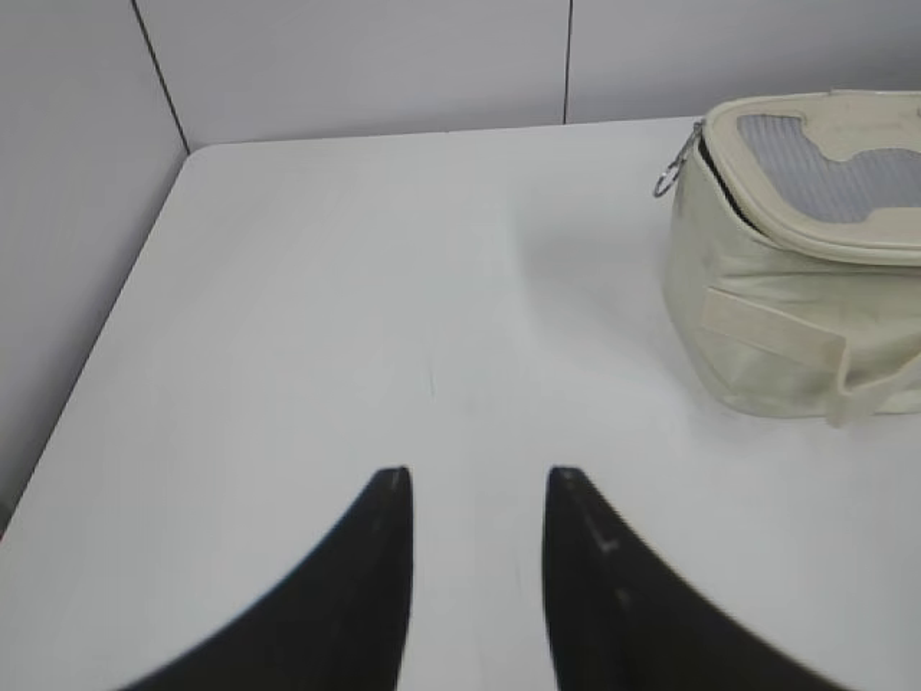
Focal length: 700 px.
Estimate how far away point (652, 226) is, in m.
0.58
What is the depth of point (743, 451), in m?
0.43
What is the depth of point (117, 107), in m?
0.59
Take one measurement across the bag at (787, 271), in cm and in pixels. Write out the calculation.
True span ~ 19.1 cm
Edges: (787, 97), (787, 416)
Span in pixels = 416 - 97 = 319 px
